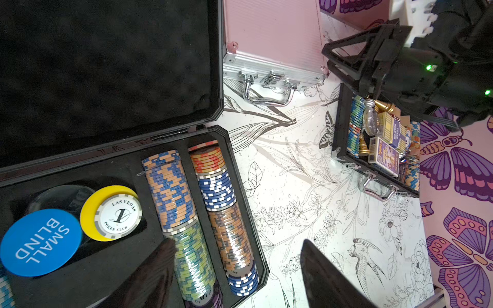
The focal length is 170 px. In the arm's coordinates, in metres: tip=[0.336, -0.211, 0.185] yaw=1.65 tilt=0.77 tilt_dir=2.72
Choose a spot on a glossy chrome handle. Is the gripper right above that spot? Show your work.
Glossy chrome handle: at (370, 175)
Spot straight below the gripper: (197, 216)
Offset right in the image: about 0.396 m
Offset up in the image: about 0.053 m
Image right, in the arm's axes = (cos(yaw), sin(yaw)) = (cos(1.65), sin(1.65)) = (-0.079, 0.997)
Image up, in the arm's axes = (-sin(yaw), cos(yaw)) = (-0.997, -0.079)
Move = offset right * image right + offset up * image up = 0.396 * (-0.079, 0.997) + 0.053 * (-0.997, -0.079) = (-0.084, 0.391) m
Target = tip + move = (0.336, -0.211) + (-0.084, 0.391) = (0.252, 0.180) m
Distance to move = sqrt((-0.084)^2 + 0.391^2) = 0.400 m
Lined up (within 0.02 m)? 0.400 >= 0.02, so no
